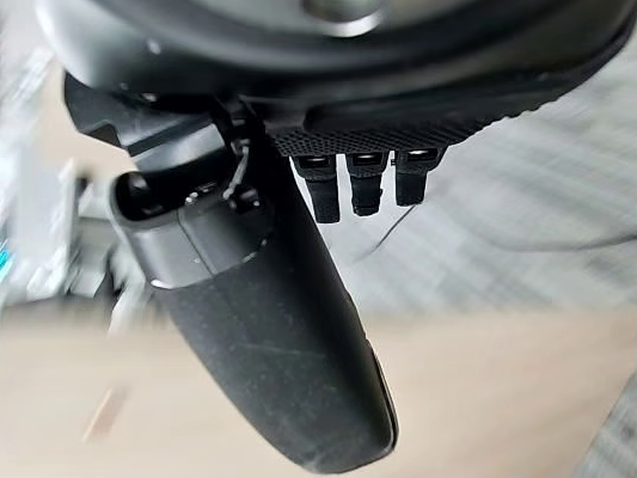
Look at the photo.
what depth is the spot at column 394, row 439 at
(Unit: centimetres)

Depth: 8.9 centimetres.

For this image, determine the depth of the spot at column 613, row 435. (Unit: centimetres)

61.5 centimetres.

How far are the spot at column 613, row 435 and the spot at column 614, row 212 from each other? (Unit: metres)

Around 0.391 metres, point to point.

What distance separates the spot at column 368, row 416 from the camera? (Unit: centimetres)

Its depth is about 8.0 centimetres.

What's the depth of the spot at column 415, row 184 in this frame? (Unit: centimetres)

15.5 centimetres from the camera.

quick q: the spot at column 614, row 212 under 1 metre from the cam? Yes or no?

yes

